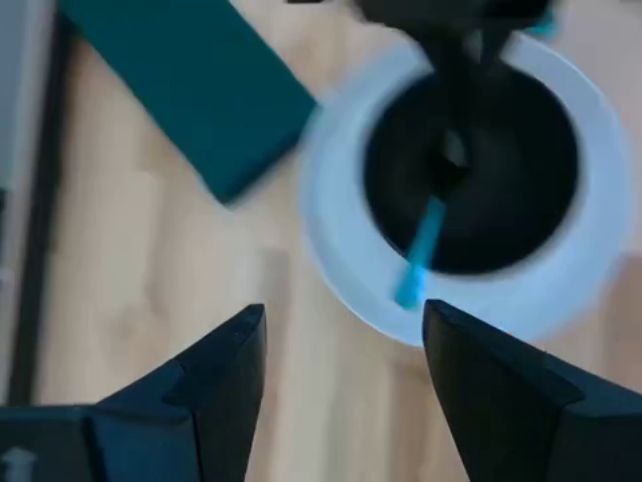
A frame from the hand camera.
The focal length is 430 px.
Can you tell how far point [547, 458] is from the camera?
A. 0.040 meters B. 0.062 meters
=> B
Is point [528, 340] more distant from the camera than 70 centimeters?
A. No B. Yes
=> A
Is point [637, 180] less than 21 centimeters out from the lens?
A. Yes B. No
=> B
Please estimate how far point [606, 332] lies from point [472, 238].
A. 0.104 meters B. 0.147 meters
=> B
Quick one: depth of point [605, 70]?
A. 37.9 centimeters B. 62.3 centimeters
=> A
